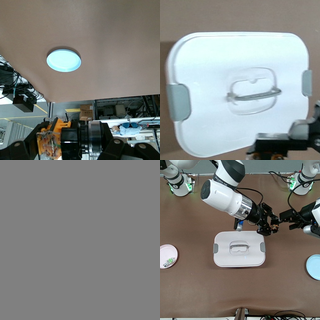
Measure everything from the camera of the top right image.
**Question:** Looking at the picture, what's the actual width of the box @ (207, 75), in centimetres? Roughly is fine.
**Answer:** 24 centimetres

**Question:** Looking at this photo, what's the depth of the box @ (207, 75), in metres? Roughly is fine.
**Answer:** 0.45 metres

